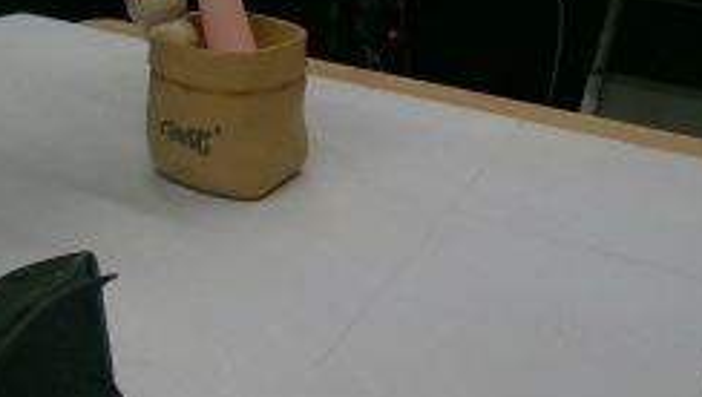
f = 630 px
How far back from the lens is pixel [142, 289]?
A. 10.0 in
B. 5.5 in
A
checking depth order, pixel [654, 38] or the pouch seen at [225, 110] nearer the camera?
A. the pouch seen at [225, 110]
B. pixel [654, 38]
A
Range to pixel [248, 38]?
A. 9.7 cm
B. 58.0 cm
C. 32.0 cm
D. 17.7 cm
C
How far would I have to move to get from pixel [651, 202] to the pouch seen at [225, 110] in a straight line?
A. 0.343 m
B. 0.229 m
B
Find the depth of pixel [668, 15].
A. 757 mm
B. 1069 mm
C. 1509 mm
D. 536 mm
C
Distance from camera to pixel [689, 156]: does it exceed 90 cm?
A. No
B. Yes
A
